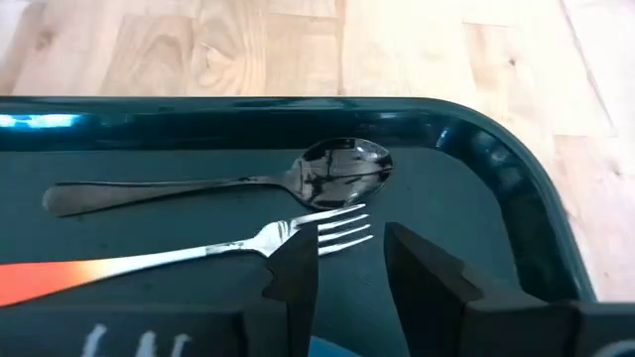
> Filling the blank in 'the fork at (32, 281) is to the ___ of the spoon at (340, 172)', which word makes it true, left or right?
Left.
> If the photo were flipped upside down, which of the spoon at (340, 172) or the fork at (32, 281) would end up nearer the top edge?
The fork.
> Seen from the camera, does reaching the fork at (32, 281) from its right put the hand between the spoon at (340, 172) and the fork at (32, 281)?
Yes.
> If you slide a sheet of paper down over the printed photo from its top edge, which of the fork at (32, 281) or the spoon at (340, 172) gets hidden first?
The spoon.
